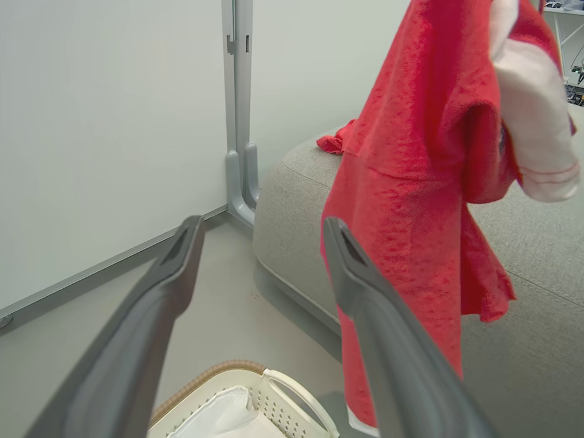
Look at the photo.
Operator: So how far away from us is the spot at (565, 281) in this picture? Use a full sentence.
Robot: The z-distance from the camera to the spot at (565, 281) is 33.8 cm.
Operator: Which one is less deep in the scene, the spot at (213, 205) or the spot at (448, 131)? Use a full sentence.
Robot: Comparing the spot at (213, 205) with the spot at (448, 131), the nearer to the camera is the spot at (448, 131).
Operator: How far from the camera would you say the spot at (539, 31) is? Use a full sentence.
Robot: The spot at (539, 31) has a depth from the camera of 13.6 cm.
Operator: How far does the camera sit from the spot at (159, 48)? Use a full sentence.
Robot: The camera is separated from the spot at (159, 48) by 50.2 cm.
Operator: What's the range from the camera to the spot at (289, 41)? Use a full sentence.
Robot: The spot at (289, 41) lies at roughly 73.9 cm from the camera.
